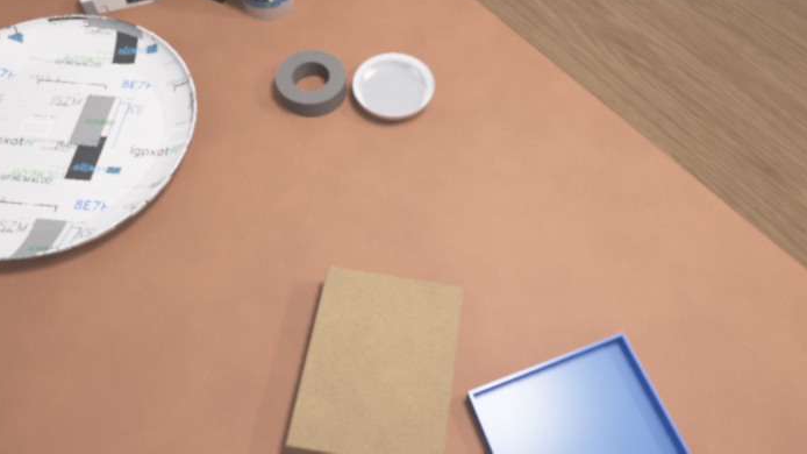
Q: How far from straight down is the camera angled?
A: 28 degrees
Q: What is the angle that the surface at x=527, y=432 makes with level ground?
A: 0 degrees
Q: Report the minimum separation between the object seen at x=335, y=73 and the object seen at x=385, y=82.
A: 0.6 cm
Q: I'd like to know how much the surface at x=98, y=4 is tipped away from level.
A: 89 degrees
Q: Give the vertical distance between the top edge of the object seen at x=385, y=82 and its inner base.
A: 1.2 cm
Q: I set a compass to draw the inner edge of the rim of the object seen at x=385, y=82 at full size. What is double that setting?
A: 6.7 cm
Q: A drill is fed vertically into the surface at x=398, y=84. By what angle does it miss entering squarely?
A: 0 degrees
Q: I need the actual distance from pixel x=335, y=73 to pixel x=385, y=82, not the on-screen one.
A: 4.5 cm
